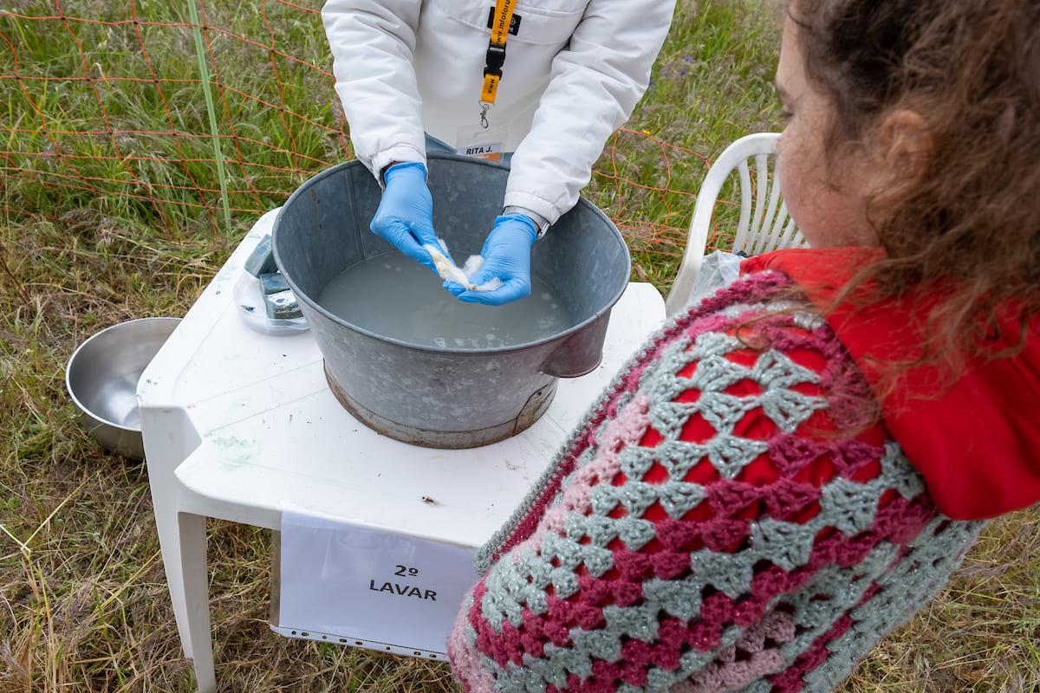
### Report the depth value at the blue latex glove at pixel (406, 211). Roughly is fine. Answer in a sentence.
Looking through the camera, the blue latex glove at pixel (406, 211) is about 1.07 m away.

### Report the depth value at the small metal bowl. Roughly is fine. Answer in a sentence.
Looking through the camera, the small metal bowl is about 1.70 m away.

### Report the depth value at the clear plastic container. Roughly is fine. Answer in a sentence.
Looking through the camera, the clear plastic container is about 1.14 m away.

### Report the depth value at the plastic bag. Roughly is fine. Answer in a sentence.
Looking through the camera, the plastic bag is about 1.58 m away.

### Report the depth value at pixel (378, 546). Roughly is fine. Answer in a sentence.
Looking through the camera, pixel (378, 546) is about 0.99 m away.

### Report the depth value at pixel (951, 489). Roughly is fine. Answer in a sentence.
Looking through the camera, pixel (951, 489) is about 0.66 m away.

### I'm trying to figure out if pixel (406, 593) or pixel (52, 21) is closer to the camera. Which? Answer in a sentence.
When pixel (406, 593) and pixel (52, 21) are compared by distance to the camera, the closer is pixel (406, 593).

